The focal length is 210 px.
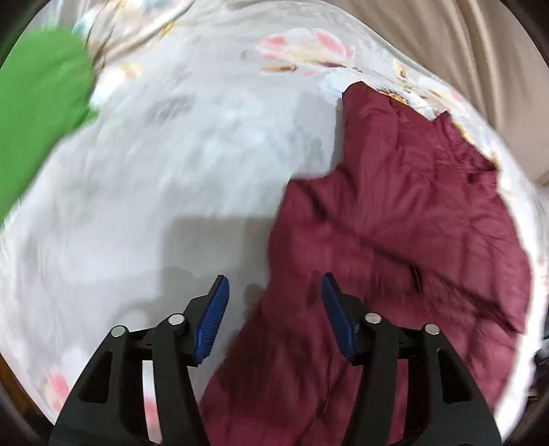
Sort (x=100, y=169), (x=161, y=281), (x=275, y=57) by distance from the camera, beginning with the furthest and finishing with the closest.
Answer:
(x=275, y=57) > (x=100, y=169) > (x=161, y=281)

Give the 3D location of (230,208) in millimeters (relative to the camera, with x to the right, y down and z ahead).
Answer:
(-34, -14, 167)

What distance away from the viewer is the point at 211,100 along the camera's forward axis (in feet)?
0.736

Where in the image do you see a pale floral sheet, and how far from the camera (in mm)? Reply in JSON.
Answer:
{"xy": [171, 154], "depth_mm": 182}

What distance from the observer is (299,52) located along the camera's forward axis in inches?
11.60

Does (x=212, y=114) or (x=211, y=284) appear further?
(x=212, y=114)

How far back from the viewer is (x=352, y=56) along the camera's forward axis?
0.320 meters

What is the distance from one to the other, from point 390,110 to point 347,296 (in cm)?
25.0

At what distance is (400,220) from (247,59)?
337 mm

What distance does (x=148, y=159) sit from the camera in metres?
0.177

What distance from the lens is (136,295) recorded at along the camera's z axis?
0.128 meters

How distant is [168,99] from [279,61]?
0.195 metres

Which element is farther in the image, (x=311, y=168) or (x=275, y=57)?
(x=275, y=57)

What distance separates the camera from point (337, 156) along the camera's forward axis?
21.1 cm

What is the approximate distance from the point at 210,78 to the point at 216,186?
0.202m

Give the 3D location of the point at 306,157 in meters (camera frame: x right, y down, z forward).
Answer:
(0.033, -0.068, 0.202)

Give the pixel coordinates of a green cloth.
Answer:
[38,113]

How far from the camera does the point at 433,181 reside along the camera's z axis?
18.8 cm

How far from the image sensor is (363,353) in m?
0.061
